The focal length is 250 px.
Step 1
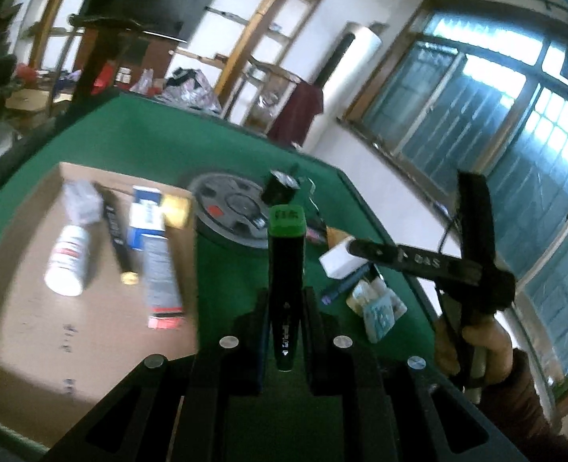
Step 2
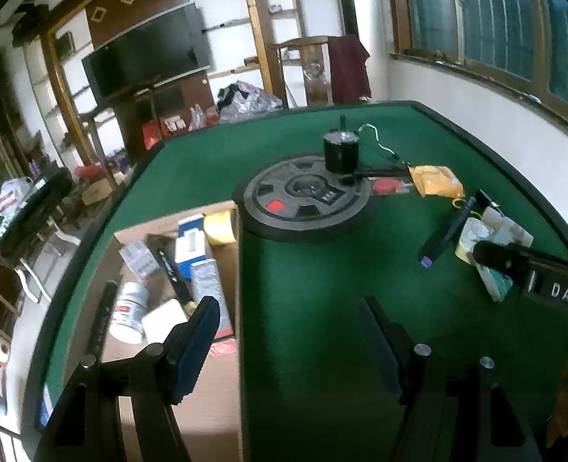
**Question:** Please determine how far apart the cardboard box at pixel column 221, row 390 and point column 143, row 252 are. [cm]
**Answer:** 18

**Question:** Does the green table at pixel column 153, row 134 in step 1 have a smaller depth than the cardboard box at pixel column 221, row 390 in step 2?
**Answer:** no

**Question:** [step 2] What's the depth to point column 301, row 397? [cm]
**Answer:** 16

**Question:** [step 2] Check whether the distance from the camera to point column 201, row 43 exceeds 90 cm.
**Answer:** yes

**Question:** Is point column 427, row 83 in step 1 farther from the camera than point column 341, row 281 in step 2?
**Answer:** yes

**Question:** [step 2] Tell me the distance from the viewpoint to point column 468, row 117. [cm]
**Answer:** 98

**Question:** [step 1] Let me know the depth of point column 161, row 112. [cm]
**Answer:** 53

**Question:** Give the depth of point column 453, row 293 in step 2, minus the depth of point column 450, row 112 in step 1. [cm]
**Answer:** -104

